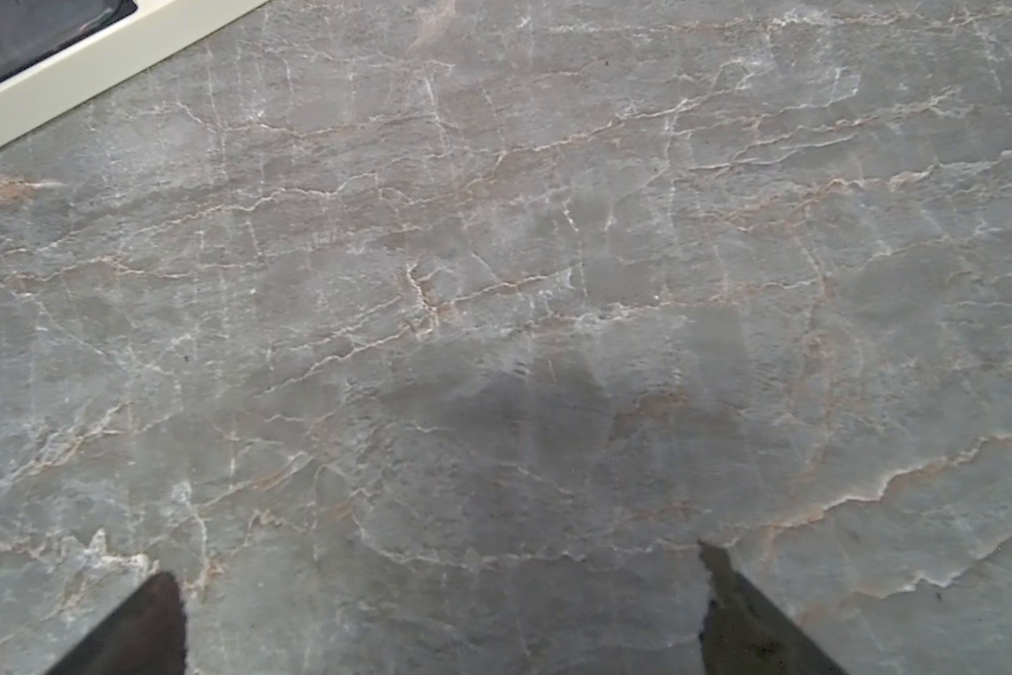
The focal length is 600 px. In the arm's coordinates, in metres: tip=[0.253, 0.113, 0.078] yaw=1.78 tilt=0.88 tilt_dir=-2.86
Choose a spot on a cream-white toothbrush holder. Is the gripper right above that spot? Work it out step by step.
Cream-white toothbrush holder: at (37, 111)
Spot straight below the gripper: (463, 591)
Offset right in the image ≈ -0.152 m
Offset up in the image ≈ 0.142 m
Image right, in the arm's axes = (cos(yaw), sin(yaw)) = (cos(1.78), sin(1.78)) = (-0.208, 0.978)
Image up, in the arm's axes = (-sin(yaw), cos(yaw)) = (-0.978, -0.208)
Move = offset right × image right + offset up × image up = -0.152 × (-0.208, 0.978) + 0.142 × (-0.978, -0.208) = (-0.107, -0.178) m
Target = tip + move = (0.253, 0.113) + (-0.107, -0.178) = (0.146, -0.065) m
Length of the move = √((-0.107)² + (-0.178)²) = 0.208 m
Lined up (within 0.02 m)? 0.208 ≥ 0.02, so no
